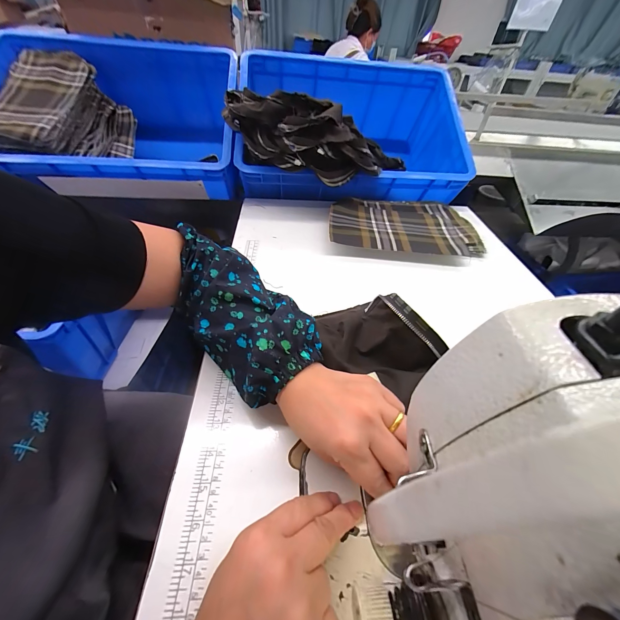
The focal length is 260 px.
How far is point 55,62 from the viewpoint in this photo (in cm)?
55.6

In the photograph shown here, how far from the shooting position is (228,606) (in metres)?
0.143

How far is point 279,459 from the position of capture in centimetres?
24.9

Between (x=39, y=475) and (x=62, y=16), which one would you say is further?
(x=62, y=16)

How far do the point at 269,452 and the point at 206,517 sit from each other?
6.7 cm

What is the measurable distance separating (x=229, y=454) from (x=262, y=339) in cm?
11.4

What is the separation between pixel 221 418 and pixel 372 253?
357mm

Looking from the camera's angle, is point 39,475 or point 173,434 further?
point 173,434

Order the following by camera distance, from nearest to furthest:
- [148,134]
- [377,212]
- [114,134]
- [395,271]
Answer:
1. [395,271]
2. [377,212]
3. [114,134]
4. [148,134]

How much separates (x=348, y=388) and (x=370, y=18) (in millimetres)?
2210

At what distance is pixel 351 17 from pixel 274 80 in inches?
55.34

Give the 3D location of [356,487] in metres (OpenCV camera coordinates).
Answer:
(0.041, 0.157, 0.233)

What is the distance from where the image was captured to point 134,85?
25.59 inches

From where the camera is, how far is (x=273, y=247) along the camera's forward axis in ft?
1.623

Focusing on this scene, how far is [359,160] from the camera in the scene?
499 mm

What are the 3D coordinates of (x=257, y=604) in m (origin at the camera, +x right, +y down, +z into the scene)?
(-0.028, 0.154, 0.138)

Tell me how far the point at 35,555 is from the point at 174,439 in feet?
0.442

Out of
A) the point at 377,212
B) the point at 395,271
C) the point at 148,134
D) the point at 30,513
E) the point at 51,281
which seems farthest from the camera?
the point at 148,134

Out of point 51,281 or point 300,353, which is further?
point 51,281

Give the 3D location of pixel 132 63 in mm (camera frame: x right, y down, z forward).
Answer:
(-413, -576, 616)

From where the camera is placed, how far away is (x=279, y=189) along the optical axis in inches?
23.17

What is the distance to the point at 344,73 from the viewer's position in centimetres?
67.4

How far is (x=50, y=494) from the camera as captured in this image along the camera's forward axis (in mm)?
235
